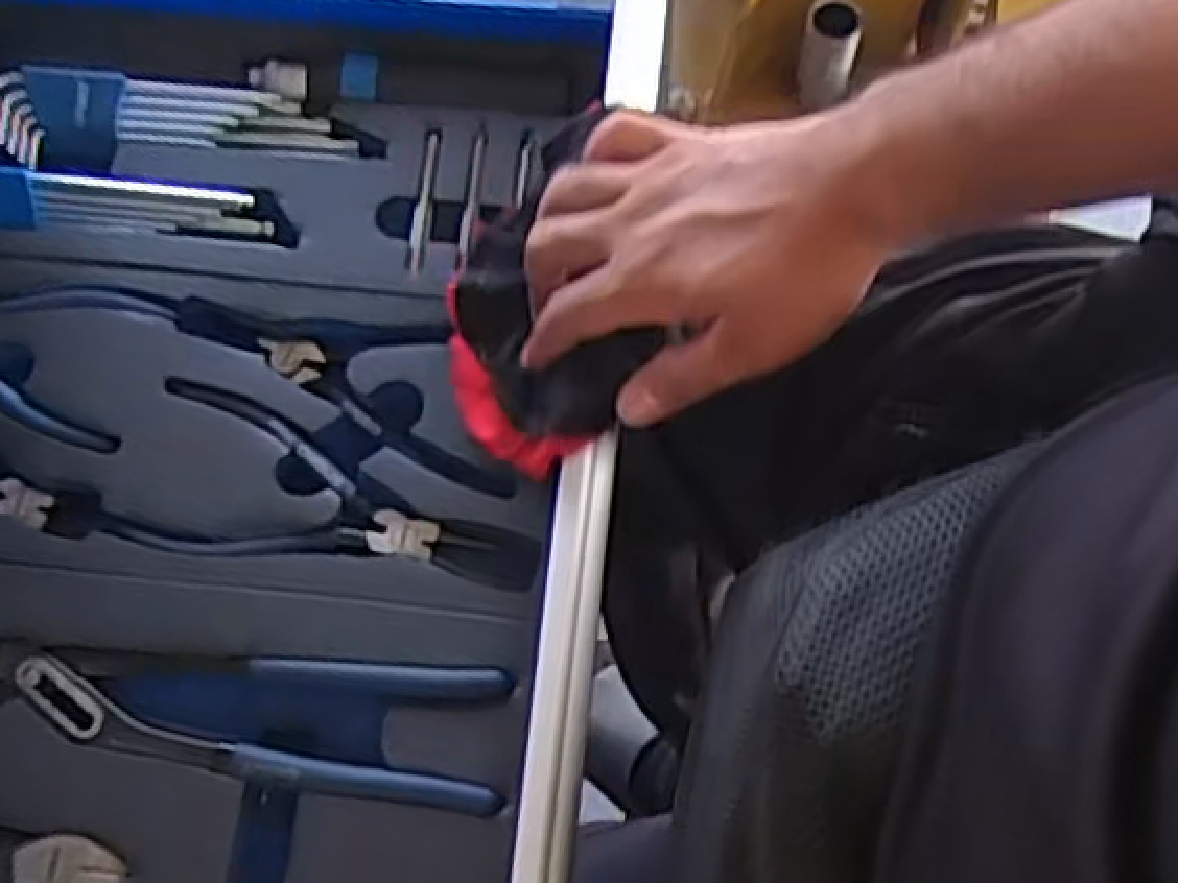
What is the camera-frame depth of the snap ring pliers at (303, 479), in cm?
53.7
